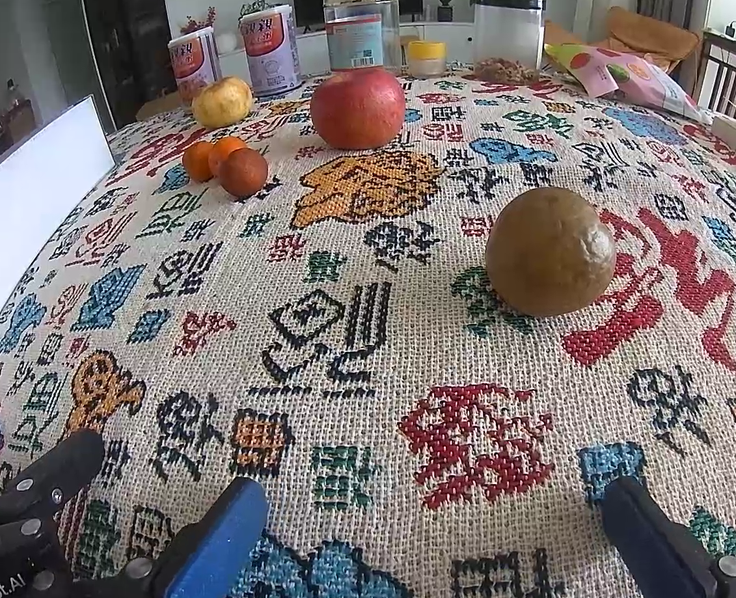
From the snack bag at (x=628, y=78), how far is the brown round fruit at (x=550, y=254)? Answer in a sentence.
The 3D distance between the snack bag at (x=628, y=78) and the brown round fruit at (x=550, y=254) comes to 40 cm.
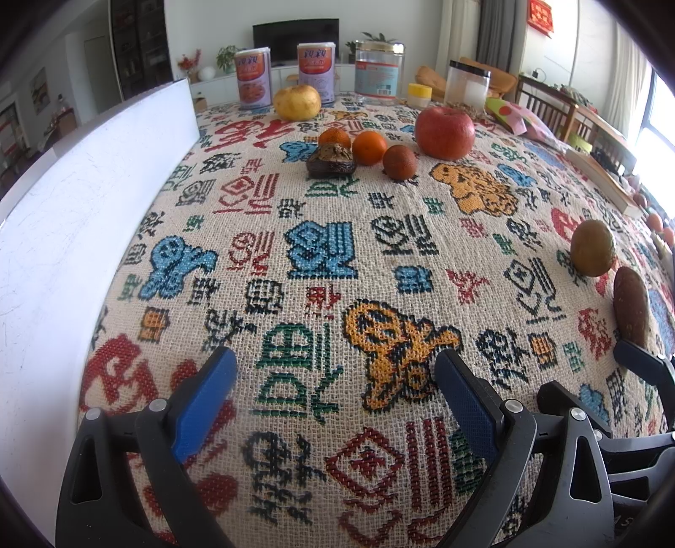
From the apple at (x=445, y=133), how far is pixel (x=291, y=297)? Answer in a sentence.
The 3D distance between the apple at (x=445, y=133) and pixel (x=291, y=297) comes to 21 cm.
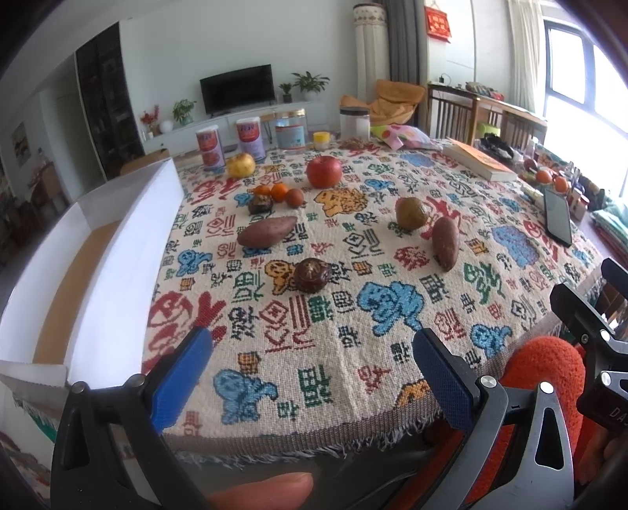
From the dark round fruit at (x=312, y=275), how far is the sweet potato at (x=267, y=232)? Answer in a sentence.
The 3D distance between the dark round fruit at (x=312, y=275) and the sweet potato at (x=267, y=232) comes to 9 cm.
